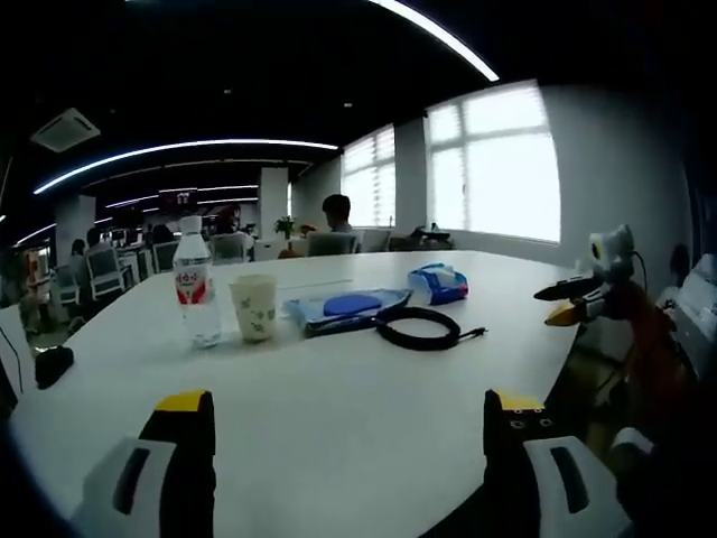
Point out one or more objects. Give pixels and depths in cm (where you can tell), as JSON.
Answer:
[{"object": "water bottle", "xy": [195, 286]}, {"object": "white table", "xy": [336, 392], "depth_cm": 21.2}, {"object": "paper cup", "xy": [254, 307], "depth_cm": 28.5}, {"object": "coiled black cable", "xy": [418, 327]}, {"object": "blue tissue pack", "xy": [439, 283], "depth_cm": 48.2}, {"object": "flat blue pouch", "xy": [346, 305], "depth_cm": 41.1}]

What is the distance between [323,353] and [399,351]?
3.85 inches

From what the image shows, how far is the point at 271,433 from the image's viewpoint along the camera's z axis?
5.97 inches

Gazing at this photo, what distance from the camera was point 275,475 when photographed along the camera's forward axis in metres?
0.111

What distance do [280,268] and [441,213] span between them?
251.7cm

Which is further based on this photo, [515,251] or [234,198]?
[234,198]

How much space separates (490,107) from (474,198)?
1.218 metres

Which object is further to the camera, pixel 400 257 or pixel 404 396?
pixel 400 257

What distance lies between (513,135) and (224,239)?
141.00 inches

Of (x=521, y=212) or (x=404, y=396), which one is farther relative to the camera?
(x=521, y=212)

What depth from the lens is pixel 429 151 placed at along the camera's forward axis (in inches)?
110.97

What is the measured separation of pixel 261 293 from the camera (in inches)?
11.28

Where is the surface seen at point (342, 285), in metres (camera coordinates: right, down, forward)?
(-0.042, 0.010, 0.650)

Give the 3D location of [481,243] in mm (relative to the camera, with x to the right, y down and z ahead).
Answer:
(1377, -421, 2353)

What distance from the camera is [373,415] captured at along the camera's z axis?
0.181 m

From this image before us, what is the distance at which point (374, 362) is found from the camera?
0.884 ft

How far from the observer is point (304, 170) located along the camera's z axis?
5770 millimetres

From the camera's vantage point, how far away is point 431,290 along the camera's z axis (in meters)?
0.473
